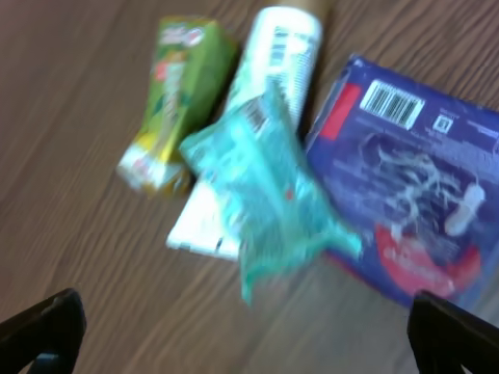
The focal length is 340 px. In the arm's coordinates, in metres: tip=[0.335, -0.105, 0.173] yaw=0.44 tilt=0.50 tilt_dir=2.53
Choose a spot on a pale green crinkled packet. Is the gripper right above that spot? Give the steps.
Pale green crinkled packet: at (243, 154)
Spot straight below the gripper: (289, 248)
Gap right in the picture ≈ -0.032 m
Gap up in the picture ≈ 0.055 m
Picture right, in the arm's axes = (cos(yaw), sin(yaw)) = (cos(0.44), sin(0.44)) = (0.905, 0.426)
Picture up, in the arm's axes = (-sin(yaw), cos(yaw)) = (-0.426, 0.905)
Move = gap right × picture right + gap up × picture up = -0.032 × (0.905, 0.426) + 0.055 × (-0.426, 0.905) = (-0.052, 0.036) m
Goal = tip + move = (0.335, -0.105) + (-0.052, 0.036) = (0.283, -0.069) m
Distance to move = √((-0.052)² + 0.036²) = 0.063 m
Lined up (within 0.02 m)? 0.063 ≥ 0.02, so no
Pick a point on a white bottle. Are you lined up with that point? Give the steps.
White bottle: at (279, 58)
Spot straight below the gripper: (289, 248)
Gap right in the picture ≈ -0.013 m
Gap up in the picture ≈ 0.121 m
Picture right, in the arm's axes = (cos(yaw), sin(yaw)) = (cos(0.44), sin(0.44)) = (0.905, 0.426)
Picture up, in the arm's axes = (-sin(yaw), cos(yaw)) = (-0.426, 0.905)
Move = gap right × picture right + gap up × picture up = -0.013 × (0.905, 0.426) + 0.121 × (-0.426, 0.905) = (-0.063, 0.104) m
Goal = tip + move = (0.335, -0.105) + (-0.063, 0.104) = (0.272, -0.001) m
Distance to move = √((-0.063)² + 0.104²) = 0.122 m
Lined up (within 0.02 m)? 0.122 ≥ 0.02, so no
